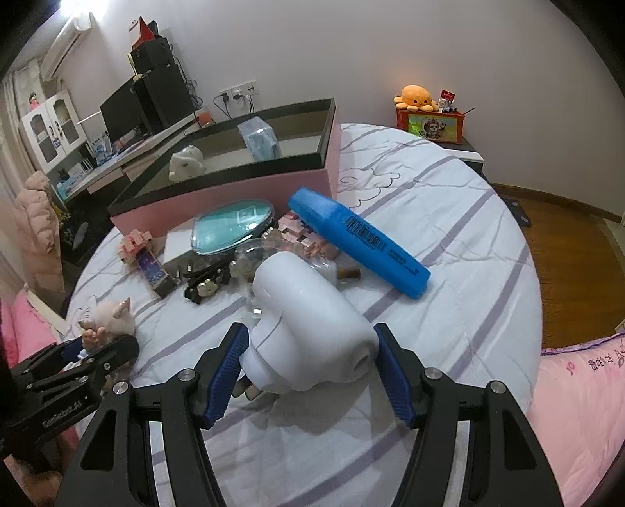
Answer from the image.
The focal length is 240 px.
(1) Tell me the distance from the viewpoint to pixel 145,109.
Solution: The depth is 86.0 cm.
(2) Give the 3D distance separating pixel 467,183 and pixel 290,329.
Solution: Close to 23.3 cm.
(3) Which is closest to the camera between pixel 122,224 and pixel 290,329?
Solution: Pixel 290,329 is closer to the camera.
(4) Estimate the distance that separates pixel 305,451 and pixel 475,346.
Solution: About 10.6 cm.
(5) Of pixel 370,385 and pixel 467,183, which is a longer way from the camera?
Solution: Pixel 467,183, by depth.
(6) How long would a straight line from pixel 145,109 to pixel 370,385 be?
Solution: They're about 148.9 cm apart.
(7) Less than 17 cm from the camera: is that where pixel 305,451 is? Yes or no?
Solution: Yes
